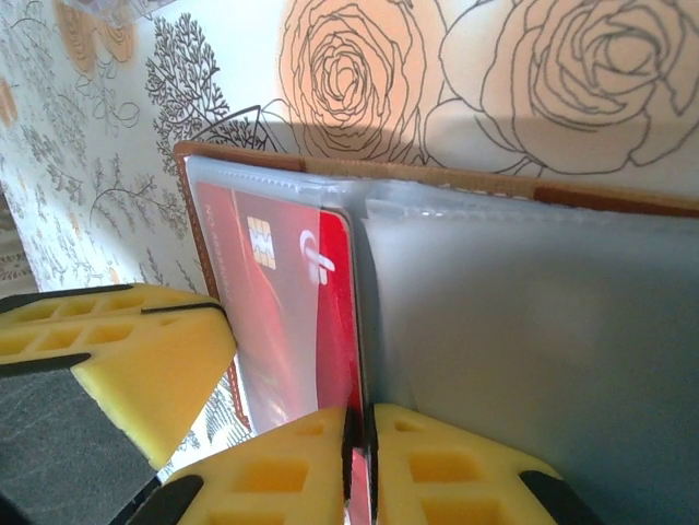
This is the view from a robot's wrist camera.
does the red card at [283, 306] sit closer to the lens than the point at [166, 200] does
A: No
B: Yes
B
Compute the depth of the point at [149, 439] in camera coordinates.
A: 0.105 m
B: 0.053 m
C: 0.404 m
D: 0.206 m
A
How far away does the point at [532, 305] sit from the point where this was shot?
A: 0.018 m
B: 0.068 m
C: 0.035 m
B
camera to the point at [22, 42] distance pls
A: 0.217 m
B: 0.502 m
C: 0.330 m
A
